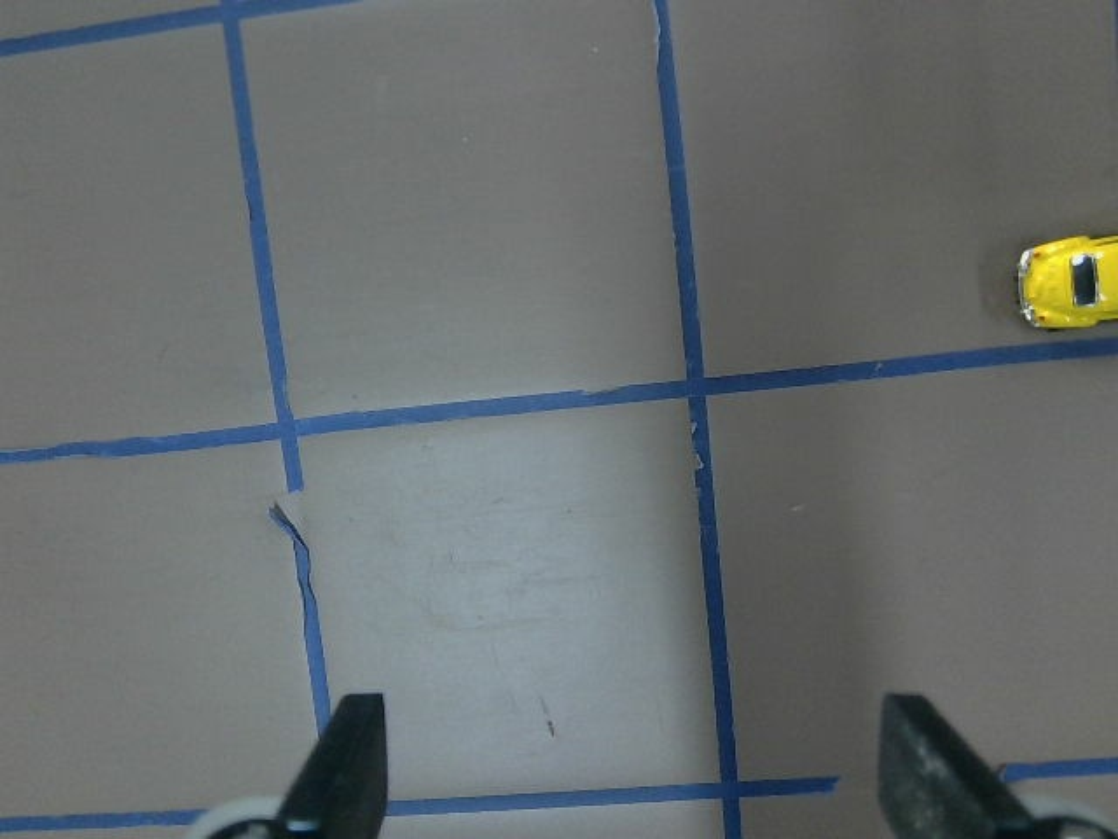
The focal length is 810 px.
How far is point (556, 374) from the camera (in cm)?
47.1
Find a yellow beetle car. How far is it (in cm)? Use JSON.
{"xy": [1066, 275], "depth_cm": 42.5}
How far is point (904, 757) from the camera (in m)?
0.135
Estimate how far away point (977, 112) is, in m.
0.443
